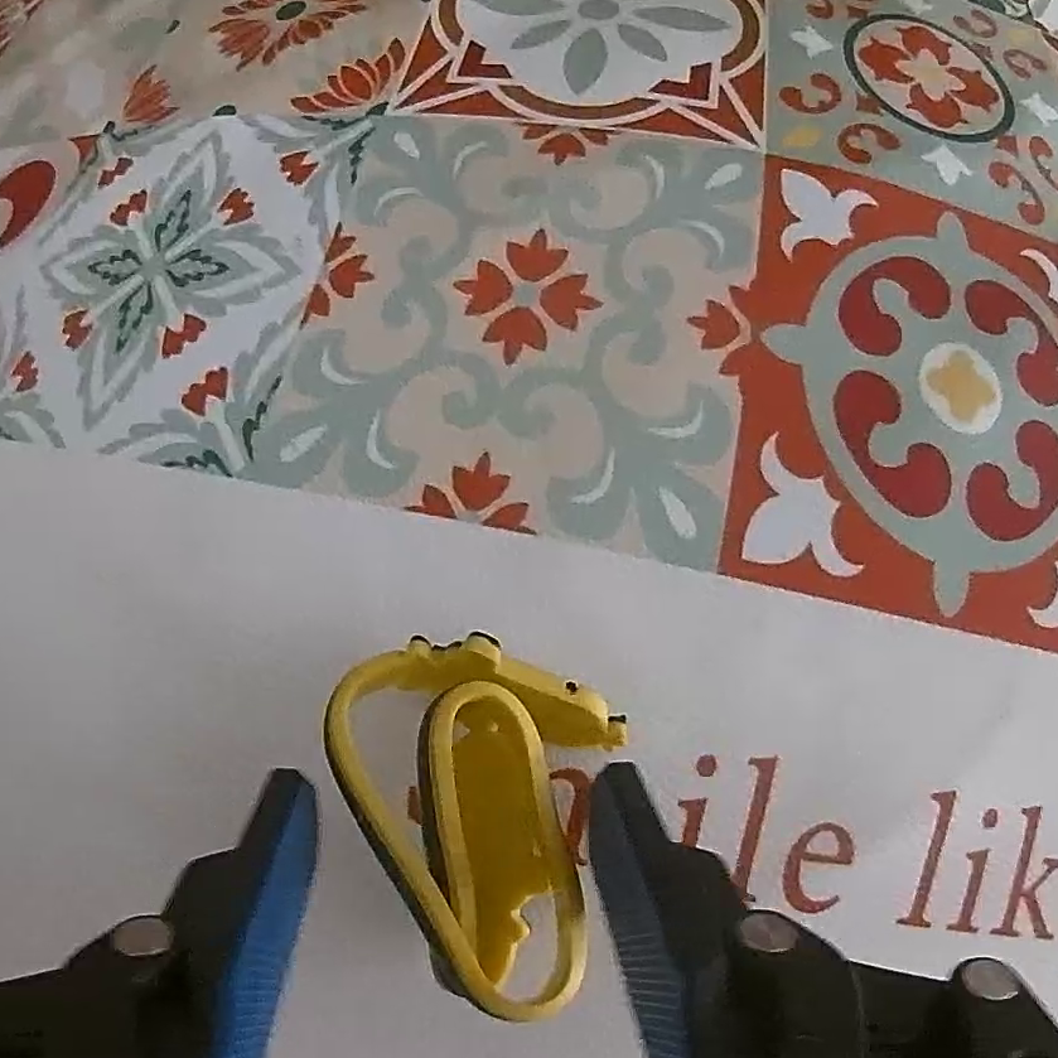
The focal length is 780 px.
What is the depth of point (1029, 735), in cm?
11.6
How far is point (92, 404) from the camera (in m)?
0.167
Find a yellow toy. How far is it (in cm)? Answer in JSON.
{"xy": [484, 829], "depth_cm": 11.4}
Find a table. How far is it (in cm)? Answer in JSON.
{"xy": [58, 703], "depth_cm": 15.4}
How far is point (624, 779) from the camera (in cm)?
10.7
